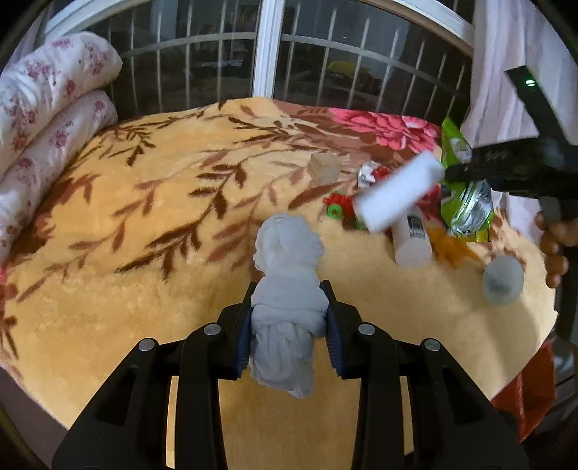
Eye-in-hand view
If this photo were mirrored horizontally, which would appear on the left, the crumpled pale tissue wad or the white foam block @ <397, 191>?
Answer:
the white foam block
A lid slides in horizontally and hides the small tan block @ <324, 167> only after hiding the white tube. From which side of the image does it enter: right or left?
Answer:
right
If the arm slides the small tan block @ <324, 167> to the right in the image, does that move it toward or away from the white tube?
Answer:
toward
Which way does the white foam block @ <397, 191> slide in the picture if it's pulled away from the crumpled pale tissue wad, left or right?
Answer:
right
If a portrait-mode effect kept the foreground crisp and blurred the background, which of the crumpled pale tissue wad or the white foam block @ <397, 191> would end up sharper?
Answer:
the crumpled pale tissue wad
